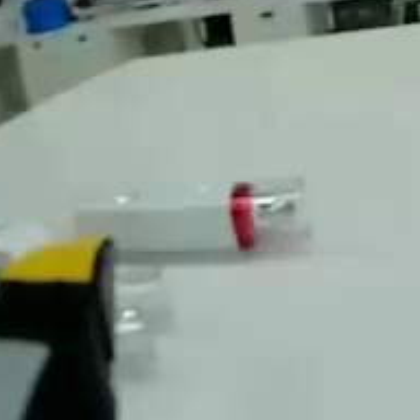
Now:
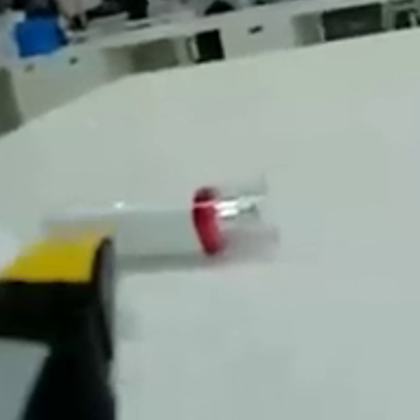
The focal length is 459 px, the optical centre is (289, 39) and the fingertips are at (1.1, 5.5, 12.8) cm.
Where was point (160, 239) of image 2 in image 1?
[177, 235]
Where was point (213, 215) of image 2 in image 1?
[245, 211]
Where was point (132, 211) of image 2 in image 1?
[149, 206]
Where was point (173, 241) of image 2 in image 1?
[193, 238]
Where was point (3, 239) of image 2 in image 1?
[30, 230]
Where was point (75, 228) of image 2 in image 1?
[97, 222]
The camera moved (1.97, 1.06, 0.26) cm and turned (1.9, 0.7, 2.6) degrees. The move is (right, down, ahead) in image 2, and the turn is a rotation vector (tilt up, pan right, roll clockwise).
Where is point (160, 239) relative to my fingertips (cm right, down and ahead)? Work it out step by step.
Match in image 1: (177, 235)
Lens distortion: too large to triangulate
Estimated depth ≈ 26.3 cm
Right of the camera ≈ -8.2 cm
Down from the camera ≈ 12.7 cm
Offset = (right, down, depth) − fingertips = (-8.2, 12.7, 26.3) − (1.1, 5.5, 12.8) = (-9.3, 7.2, 13.5) cm
If I closed now, would that point be between the fingertips? no
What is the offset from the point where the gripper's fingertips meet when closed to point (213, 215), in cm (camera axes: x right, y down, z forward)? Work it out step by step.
Match in image 1: (245, 211)
Lens distortion: too large to triangulate
Estimated depth ≈ 26.1 cm
Right of the camera ≈ -4.6 cm
Down from the camera ≈ 10.7 cm
Offset = (right, down, depth) − fingertips = (-4.6, 10.7, 26.1) − (1.1, 5.5, 12.8) = (-5.7, 5.2, 13.3) cm
If I closed now, would that point be between the fingertips? no
